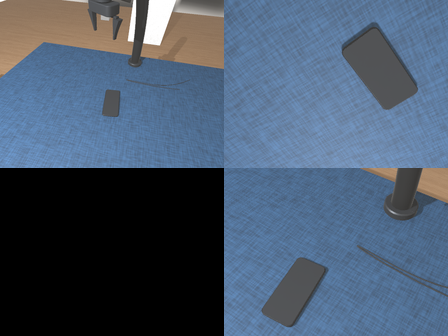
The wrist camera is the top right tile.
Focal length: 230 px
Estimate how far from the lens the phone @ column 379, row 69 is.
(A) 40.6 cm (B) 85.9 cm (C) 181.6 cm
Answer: (A)
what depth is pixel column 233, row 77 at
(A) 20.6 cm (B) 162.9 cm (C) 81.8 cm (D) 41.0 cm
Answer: (D)
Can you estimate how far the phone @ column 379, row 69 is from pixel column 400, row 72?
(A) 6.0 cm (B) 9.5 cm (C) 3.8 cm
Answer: (C)
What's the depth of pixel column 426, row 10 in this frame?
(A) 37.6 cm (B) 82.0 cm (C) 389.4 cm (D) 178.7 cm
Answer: (A)
